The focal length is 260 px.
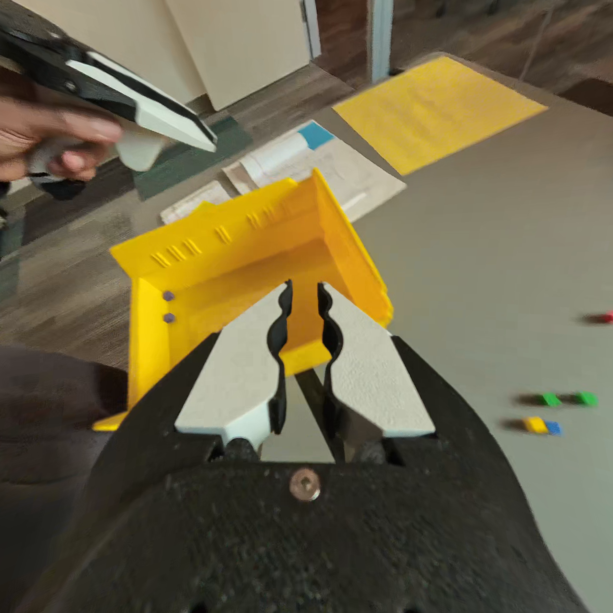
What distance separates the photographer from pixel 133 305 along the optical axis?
13.41 inches

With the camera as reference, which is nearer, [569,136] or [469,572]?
[469,572]

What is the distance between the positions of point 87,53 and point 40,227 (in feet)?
8.330

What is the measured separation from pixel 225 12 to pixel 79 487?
2696mm

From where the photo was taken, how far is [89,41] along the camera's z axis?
5.471 feet

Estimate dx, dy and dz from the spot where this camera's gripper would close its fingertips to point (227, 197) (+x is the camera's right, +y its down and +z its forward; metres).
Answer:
(-0.147, -0.189, 0.325)

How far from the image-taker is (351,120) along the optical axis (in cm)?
51.5

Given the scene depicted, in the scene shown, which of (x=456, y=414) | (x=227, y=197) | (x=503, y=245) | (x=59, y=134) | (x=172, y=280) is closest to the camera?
(x=456, y=414)

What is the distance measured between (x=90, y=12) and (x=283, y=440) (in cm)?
270.3

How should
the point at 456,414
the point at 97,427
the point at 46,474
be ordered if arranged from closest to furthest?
the point at 456,414 → the point at 97,427 → the point at 46,474

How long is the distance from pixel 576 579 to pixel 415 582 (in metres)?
0.296

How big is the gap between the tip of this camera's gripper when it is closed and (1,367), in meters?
0.340

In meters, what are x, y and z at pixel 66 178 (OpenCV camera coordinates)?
(-0.214, -0.114, 0.229)

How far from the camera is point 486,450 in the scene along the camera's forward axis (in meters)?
0.059

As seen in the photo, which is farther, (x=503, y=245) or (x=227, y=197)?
(x=227, y=197)

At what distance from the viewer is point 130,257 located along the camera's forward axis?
33.4 cm

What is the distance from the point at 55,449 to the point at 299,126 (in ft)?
2.091

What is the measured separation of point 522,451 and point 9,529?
1.488ft

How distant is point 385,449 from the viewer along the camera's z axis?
61mm

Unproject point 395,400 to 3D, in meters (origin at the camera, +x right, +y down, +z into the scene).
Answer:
(0.024, 0.026, 0.071)

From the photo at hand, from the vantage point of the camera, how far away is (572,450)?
9.01 inches

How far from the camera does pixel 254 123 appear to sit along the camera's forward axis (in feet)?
6.525

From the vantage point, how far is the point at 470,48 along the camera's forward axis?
6.059 feet

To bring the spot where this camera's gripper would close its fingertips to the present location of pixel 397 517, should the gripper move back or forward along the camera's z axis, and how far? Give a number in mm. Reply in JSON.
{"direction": "back", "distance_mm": 107}

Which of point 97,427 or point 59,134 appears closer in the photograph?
point 59,134

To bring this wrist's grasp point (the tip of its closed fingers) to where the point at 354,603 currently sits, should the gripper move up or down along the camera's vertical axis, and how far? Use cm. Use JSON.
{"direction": "down", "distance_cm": 5.7}

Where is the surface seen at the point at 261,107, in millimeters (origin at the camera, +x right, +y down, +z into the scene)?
(-365, -1607, 2076)
